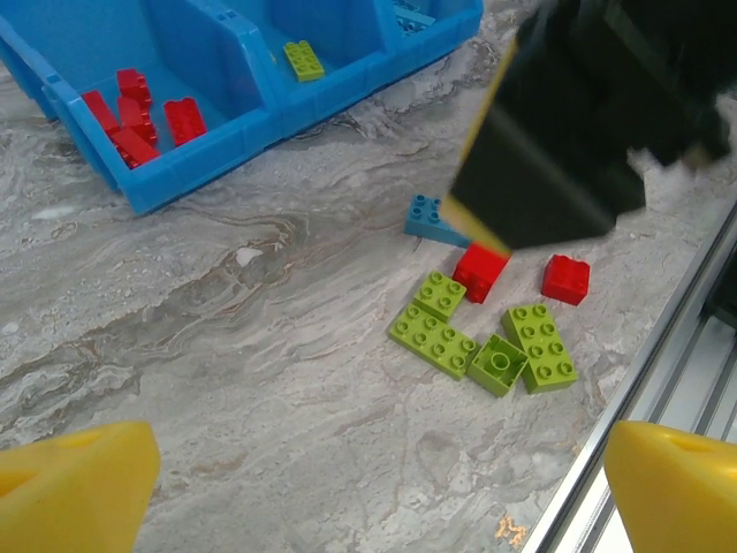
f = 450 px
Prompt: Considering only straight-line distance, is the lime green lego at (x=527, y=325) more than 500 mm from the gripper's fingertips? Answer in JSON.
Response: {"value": false}

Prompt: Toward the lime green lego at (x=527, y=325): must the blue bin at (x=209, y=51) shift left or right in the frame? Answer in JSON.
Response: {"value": "right"}

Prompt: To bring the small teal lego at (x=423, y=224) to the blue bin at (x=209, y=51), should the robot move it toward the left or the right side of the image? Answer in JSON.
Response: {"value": "left"}

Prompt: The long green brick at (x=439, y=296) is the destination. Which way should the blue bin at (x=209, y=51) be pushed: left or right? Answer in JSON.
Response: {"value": "right"}

